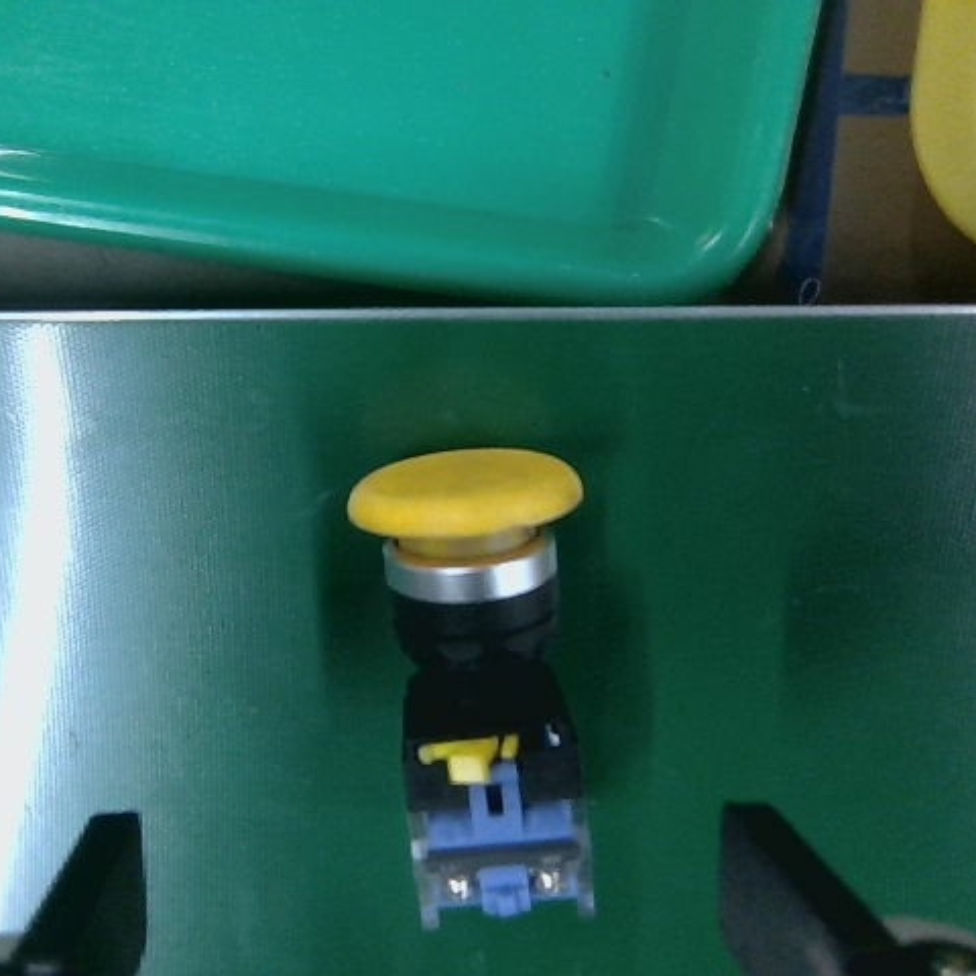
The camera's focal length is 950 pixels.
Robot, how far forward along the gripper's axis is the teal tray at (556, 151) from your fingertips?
8.3 centimetres.

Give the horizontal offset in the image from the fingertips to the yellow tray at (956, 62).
11.2 centimetres right.

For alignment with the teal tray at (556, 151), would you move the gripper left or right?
Right.

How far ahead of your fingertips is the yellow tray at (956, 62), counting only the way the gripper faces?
4.9 centimetres.

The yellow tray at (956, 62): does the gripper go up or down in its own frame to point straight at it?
Up.

